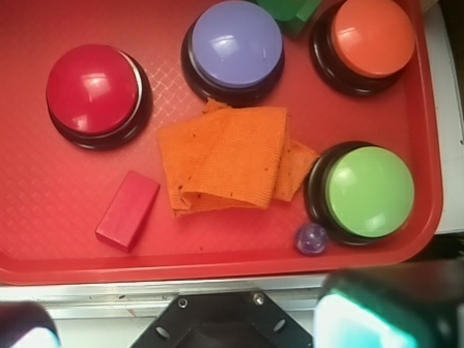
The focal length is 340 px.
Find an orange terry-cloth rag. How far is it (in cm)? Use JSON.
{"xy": [231, 158], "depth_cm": 25.4}
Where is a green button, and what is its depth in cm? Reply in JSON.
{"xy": [366, 194], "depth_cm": 26.4}
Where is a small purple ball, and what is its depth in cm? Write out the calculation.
Location: (311, 239)
Edges: (299, 251), (323, 228)
Apparent size = √((323 - 299)² + (251 - 228)²) = 33 px
Physical size ≈ 2.7 cm
Distance from the camera = focal length · physical size / apparent size = 340 · 2.7 / 33 = 27.8 cm
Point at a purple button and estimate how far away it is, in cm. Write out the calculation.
Location: (236, 49)
Edges: (186, 46), (283, 46)
Apparent size = 283 - 186 = 97 px
Physical size ≈ 7.8 cm
Distance from the camera = focal length · physical size / apparent size = 340 · 7.8 / 97 = 27.3 cm
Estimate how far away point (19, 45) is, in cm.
30.6
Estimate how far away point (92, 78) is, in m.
0.27
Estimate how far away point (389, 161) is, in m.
0.27
